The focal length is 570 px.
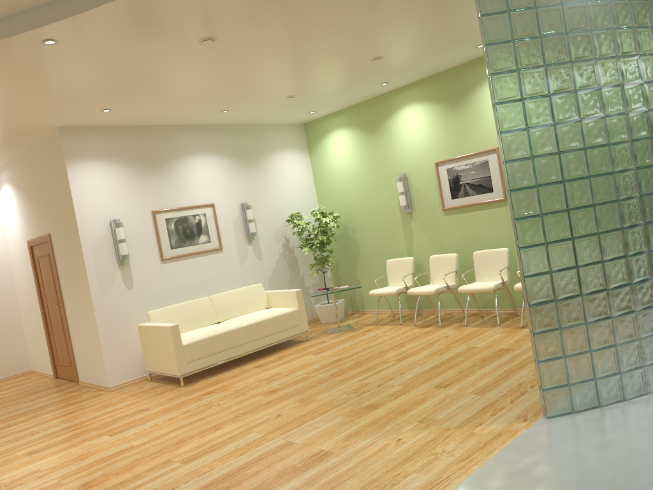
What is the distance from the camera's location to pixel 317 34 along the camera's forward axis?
5291 mm

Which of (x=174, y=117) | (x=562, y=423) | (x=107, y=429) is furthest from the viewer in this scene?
(x=174, y=117)

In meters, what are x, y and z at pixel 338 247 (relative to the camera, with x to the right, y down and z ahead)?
(0.21, 0.04, 9.63)

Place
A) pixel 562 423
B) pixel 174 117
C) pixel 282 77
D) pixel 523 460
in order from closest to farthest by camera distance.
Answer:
pixel 523 460, pixel 562 423, pixel 282 77, pixel 174 117

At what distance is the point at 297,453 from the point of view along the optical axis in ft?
13.4

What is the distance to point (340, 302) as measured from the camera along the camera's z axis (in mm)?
9092

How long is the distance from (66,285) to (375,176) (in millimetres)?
4728

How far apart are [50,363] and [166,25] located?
20.5 feet

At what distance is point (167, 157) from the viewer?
26.0 ft

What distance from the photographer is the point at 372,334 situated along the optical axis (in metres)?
7.67

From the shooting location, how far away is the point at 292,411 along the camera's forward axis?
506cm

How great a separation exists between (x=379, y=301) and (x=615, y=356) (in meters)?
4.53

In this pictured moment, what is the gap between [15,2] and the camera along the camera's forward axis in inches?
156

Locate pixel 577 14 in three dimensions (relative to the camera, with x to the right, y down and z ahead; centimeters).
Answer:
(173, -159, 391)

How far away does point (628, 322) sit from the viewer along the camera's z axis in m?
4.00

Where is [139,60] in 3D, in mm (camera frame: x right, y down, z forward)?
(-1696, -1673, 5125)

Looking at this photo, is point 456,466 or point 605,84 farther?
point 605,84

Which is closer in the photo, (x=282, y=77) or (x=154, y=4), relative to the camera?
(x=154, y=4)

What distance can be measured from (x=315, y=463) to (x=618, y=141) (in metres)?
3.08

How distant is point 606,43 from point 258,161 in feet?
19.4

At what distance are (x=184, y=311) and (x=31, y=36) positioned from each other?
4.11 meters

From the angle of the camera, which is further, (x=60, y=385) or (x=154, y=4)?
(x=60, y=385)

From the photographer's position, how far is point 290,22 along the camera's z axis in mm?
4843
